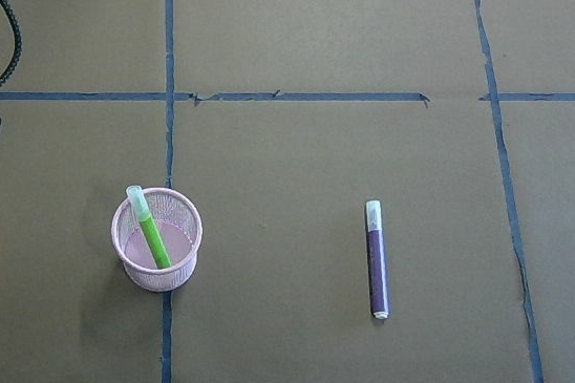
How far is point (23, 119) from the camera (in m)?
0.889
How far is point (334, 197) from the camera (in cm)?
85.3
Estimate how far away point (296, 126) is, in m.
0.886
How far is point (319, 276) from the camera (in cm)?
82.0
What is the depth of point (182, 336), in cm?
79.5
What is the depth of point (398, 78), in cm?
90.5
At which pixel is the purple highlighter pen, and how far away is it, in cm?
(374, 214), 84.0 cm
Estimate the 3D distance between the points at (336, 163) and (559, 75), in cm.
31.2
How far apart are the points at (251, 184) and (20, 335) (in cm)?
31.0
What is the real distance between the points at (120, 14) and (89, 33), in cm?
4.7
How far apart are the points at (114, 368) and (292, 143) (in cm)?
33.2
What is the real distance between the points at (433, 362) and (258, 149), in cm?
30.6
